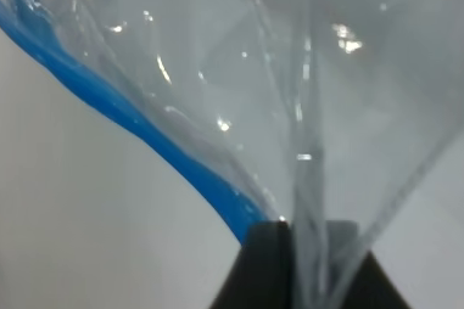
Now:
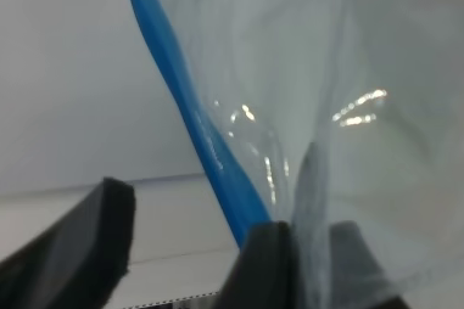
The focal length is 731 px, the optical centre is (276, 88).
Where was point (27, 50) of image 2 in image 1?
out of view
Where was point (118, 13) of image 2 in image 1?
out of view
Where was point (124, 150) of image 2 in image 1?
out of view
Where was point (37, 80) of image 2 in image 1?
out of view
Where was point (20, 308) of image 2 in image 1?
on the gripper
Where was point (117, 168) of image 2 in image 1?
out of view
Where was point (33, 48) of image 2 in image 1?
out of view
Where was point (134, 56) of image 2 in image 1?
out of view
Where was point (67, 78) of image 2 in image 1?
out of view
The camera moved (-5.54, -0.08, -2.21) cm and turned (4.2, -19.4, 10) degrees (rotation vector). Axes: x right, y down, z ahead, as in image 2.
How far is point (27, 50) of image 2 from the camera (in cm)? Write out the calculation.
In image 1: out of view, so can't triangulate
Estimated depth ≈ 80.3 cm
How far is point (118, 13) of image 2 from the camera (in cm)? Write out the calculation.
In image 1: out of view, so can't triangulate
Estimated depth ≈ 81.7 cm
